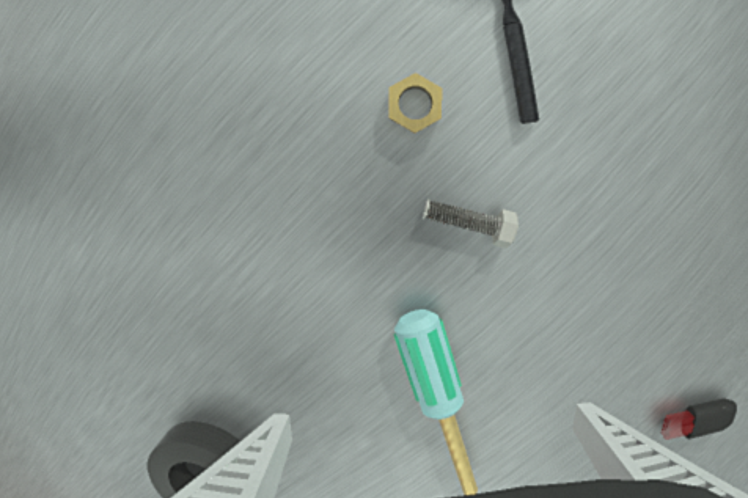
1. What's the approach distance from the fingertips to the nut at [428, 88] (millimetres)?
About 73 mm
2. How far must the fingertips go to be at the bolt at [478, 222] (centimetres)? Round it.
About 9 cm
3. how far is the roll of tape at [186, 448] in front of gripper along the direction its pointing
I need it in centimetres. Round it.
About 7 cm
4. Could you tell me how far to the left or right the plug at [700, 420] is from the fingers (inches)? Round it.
6 in to the right
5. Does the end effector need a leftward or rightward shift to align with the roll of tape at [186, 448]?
Left
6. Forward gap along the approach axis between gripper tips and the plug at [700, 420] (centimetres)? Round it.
About 7 cm
